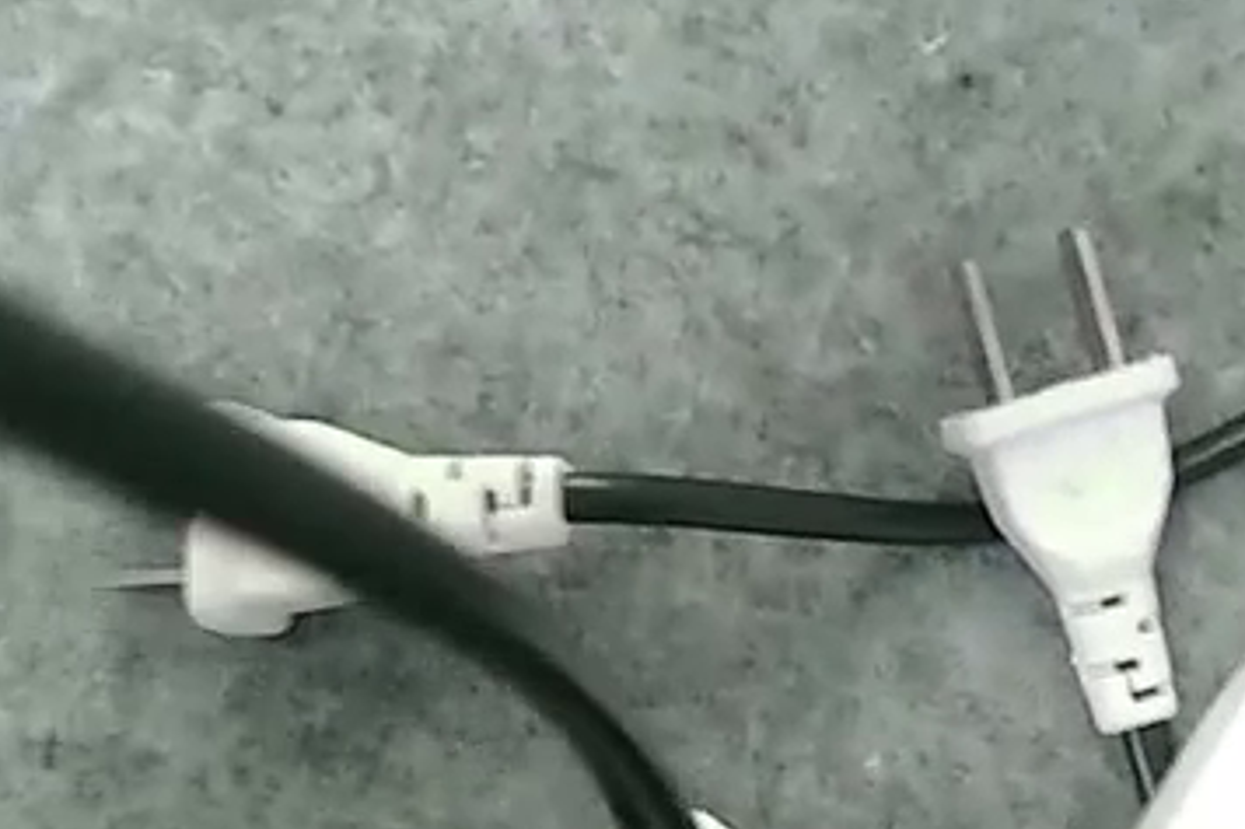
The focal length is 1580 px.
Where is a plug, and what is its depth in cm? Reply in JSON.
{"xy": [1075, 456], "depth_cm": 15.6}
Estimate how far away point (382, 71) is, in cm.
17.4
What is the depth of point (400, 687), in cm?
16.8
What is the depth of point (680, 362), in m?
0.17
